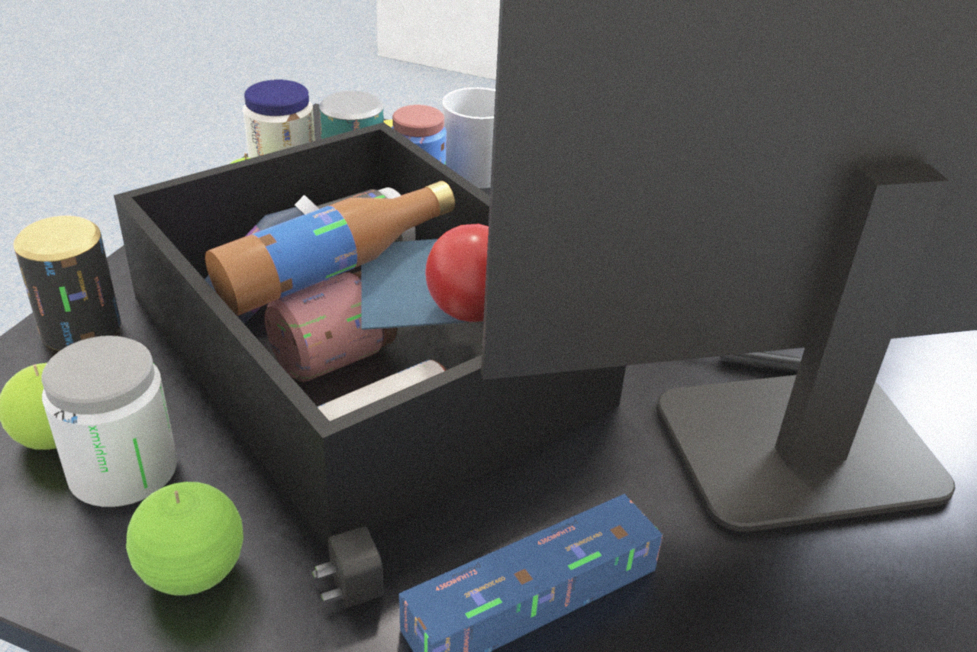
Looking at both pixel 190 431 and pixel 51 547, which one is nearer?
pixel 51 547

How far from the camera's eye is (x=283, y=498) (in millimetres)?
790

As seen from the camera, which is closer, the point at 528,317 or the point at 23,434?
the point at 528,317

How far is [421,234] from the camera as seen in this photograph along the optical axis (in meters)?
1.06

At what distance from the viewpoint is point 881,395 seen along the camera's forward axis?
909 mm

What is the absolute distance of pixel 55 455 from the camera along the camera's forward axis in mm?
816

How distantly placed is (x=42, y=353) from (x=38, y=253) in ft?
0.37

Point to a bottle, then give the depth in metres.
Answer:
(317, 246), 0.841 metres

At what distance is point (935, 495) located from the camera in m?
0.81

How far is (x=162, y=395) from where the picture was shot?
75.9cm

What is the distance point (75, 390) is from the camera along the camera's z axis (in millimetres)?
714

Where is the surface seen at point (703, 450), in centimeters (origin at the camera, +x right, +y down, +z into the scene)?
(18.4, 10.7, 84.0)

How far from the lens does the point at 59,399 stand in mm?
708

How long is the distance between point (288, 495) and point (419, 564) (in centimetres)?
12.6

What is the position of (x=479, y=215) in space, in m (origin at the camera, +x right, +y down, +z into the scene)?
(-0.009, -0.108, 0.958)

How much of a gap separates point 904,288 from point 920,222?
5.8 cm

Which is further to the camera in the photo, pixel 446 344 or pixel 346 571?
pixel 446 344

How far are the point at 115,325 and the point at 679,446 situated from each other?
21.31 inches
